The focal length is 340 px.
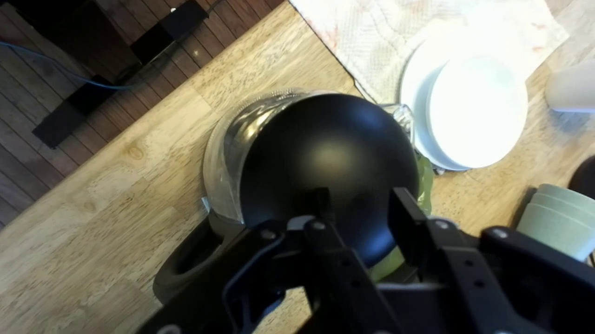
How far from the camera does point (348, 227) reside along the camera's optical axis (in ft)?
0.608

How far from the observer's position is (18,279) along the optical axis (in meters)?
0.323

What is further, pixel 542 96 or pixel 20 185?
pixel 20 185

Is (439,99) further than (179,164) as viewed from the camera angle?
Yes

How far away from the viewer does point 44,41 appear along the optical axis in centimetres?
105.7

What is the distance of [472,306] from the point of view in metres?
0.078

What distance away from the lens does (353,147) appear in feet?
0.608

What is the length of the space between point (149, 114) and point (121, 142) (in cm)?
3.8

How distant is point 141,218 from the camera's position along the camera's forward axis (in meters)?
0.347

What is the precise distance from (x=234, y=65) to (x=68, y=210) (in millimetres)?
217

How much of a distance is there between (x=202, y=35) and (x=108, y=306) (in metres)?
1.037

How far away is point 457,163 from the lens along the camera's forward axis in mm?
398

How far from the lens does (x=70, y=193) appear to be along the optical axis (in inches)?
12.92

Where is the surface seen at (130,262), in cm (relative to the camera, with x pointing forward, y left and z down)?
(34.9, 17.3, 9.5)

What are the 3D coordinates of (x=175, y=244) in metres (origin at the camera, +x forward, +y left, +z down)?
(0.359, 0.131, 0.080)

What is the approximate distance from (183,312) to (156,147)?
291 millimetres

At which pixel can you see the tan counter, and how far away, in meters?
[106, 222], 0.339 meters

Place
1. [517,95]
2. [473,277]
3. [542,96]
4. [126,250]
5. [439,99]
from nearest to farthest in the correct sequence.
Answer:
[473,277] < [126,250] < [439,99] < [517,95] < [542,96]
